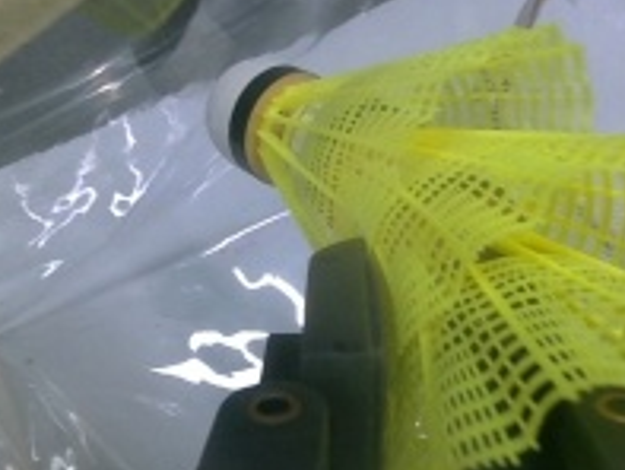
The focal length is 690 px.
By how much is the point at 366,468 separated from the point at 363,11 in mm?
311

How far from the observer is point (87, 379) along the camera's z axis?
0.259 meters

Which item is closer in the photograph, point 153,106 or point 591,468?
point 591,468

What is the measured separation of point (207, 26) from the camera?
0.348 m

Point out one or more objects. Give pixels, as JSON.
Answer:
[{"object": "shuttlecock", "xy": [499, 236]}]

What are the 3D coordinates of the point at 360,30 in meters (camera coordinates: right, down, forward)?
(0.024, -0.102, 0.347)

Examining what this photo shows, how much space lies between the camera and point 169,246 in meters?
0.287

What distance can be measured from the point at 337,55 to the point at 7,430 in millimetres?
218

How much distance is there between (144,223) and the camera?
0.294 meters

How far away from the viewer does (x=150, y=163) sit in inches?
12.18

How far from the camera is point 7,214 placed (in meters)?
0.298

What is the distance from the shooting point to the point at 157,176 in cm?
30.5

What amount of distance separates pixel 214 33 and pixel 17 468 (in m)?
0.217

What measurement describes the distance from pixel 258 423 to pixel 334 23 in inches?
12.12

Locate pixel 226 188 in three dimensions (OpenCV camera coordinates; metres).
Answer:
(-0.037, -0.020, 0.301)

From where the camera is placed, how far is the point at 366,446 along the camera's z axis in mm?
76

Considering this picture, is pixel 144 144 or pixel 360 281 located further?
pixel 144 144

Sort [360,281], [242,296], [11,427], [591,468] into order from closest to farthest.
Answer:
[591,468] → [360,281] → [11,427] → [242,296]
